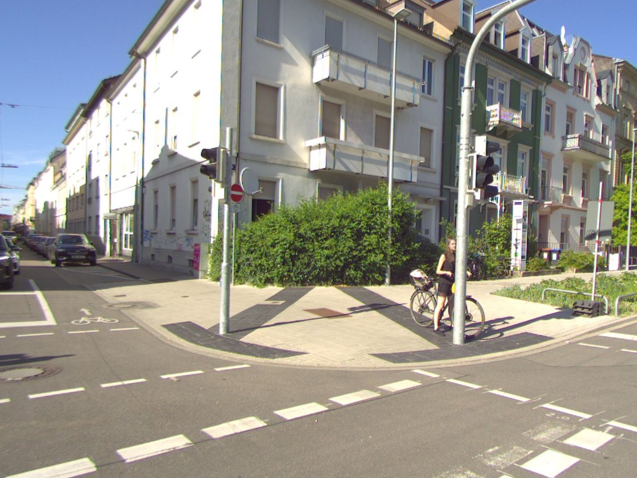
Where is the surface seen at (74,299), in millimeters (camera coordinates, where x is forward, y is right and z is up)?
(12794, -6188, -1508)

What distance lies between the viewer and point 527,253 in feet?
71.7

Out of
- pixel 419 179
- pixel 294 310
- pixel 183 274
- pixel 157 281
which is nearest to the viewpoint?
pixel 294 310

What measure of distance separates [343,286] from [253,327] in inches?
254

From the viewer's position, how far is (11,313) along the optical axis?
10263mm

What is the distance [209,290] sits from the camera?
48.2ft

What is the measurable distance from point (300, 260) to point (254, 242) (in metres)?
1.71

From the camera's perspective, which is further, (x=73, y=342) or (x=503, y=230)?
(x=503, y=230)

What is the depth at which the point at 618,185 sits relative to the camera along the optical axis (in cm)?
3813

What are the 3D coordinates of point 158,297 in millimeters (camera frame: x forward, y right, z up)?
(13675, -4394, -1559)

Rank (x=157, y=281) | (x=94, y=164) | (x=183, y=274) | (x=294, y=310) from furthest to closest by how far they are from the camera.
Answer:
(x=94, y=164)
(x=183, y=274)
(x=157, y=281)
(x=294, y=310)

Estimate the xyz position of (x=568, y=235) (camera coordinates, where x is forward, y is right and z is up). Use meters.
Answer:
(33.84, 18.47, 0.26)

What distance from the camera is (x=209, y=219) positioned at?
18534 millimetres

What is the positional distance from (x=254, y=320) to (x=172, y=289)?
20.2ft

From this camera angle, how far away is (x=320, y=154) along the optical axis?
760 inches

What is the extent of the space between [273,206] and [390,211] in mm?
5510

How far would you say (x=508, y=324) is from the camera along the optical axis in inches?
362

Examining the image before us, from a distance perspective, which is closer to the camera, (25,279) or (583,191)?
(25,279)

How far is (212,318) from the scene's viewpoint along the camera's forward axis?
10028mm

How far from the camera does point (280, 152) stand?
19109 millimetres

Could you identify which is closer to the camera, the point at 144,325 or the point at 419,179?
the point at 144,325

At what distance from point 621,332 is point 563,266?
17137 millimetres

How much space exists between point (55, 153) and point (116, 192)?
54.9m
